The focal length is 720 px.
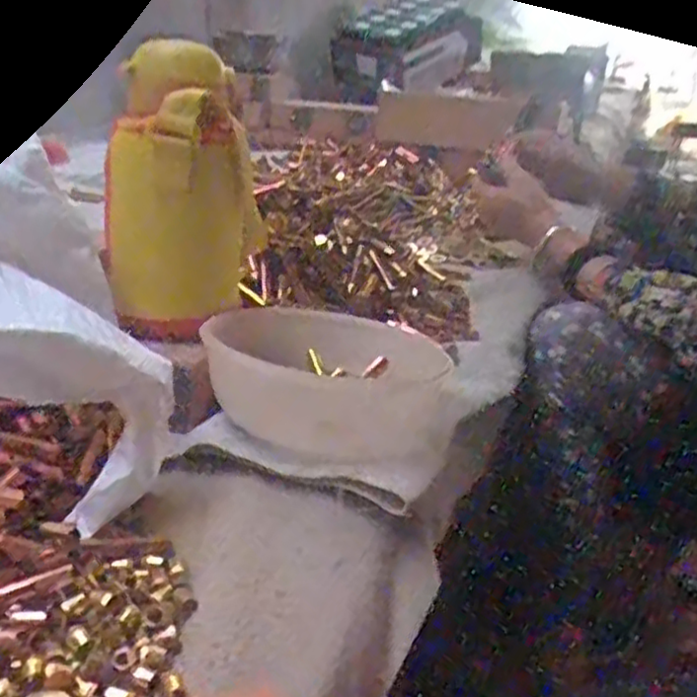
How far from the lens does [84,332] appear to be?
13.74 inches

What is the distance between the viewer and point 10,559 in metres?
0.321

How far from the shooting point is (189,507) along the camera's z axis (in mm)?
387

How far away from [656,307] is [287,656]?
1.585 feet

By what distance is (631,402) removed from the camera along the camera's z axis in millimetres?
665

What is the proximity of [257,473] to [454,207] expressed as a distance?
2.153 feet

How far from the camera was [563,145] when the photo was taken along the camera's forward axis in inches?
40.50

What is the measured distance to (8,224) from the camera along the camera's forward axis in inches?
16.30

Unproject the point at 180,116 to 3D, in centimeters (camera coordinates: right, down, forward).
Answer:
(-9.7, -13.5, 41.5)

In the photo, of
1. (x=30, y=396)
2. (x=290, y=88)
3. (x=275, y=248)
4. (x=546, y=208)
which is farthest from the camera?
(x=290, y=88)

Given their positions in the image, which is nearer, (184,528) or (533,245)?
(184,528)

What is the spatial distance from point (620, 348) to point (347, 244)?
27.3 cm

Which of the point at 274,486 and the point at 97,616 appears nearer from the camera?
the point at 97,616

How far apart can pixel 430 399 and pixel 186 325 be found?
16.5cm

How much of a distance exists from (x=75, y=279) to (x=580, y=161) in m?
0.783

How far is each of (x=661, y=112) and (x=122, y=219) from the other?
8.092ft

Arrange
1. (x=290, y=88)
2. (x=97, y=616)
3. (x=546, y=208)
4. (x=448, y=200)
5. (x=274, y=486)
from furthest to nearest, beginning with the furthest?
(x=290, y=88)
(x=448, y=200)
(x=546, y=208)
(x=274, y=486)
(x=97, y=616)

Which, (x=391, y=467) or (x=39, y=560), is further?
(x=391, y=467)

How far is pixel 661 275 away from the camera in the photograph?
0.671 m

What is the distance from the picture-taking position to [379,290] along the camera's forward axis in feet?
2.137

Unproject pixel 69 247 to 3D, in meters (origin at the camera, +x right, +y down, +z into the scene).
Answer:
(-0.167, -0.061, 0.427)

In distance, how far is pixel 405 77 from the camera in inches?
63.87

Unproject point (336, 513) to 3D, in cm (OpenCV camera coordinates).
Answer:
(-0.7, 9.0, 39.3)
